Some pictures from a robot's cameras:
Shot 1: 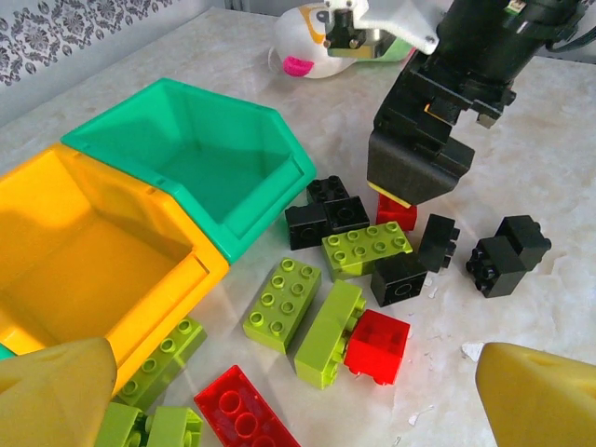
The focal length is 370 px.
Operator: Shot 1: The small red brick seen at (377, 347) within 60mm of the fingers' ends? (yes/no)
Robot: No
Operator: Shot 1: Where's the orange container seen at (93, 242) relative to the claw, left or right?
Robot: left
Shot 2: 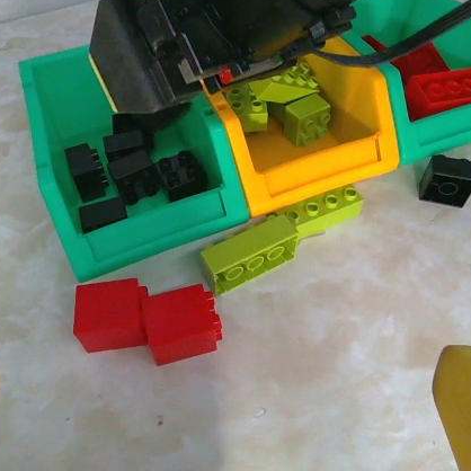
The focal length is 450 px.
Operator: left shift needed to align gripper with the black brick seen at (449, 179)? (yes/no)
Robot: No
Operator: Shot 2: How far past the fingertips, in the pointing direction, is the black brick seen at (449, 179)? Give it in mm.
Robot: 228
